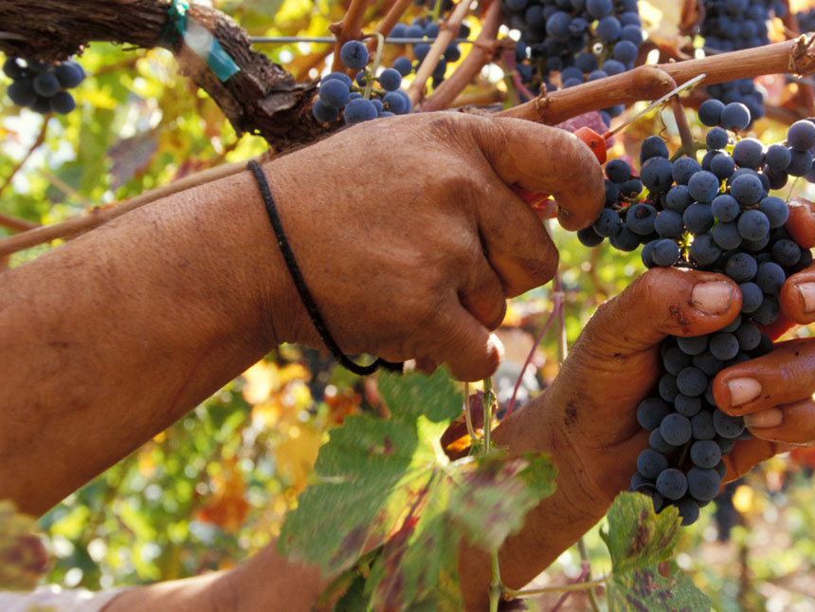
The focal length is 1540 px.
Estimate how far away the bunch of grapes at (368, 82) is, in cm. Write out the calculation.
Edges: (311, 107), (412, 106)
Actual span ≈ 4.0 cm
Apparent span = √((412 - 311)² + (107 - 106)²) = 101 px
Distance = focal length · actual span / apparent span = 1540 · 4.0 / 101 = 61.0 cm
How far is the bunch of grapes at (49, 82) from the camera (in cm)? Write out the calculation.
Edges: (5, 74), (85, 74)
Actual span ≈ 4.0 cm
Apparent span = 85 - 5 = 80 px
Distance = focal length · actual span / apparent span = 1540 · 4.0 / 80 = 77.0 cm
